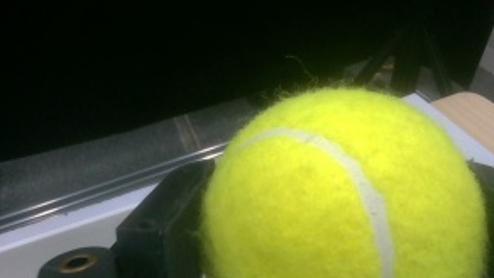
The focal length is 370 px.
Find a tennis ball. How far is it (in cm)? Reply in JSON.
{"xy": [344, 229], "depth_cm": 6.7}
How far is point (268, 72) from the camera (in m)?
1.299
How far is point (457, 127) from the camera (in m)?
0.393
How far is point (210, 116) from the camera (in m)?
1.435
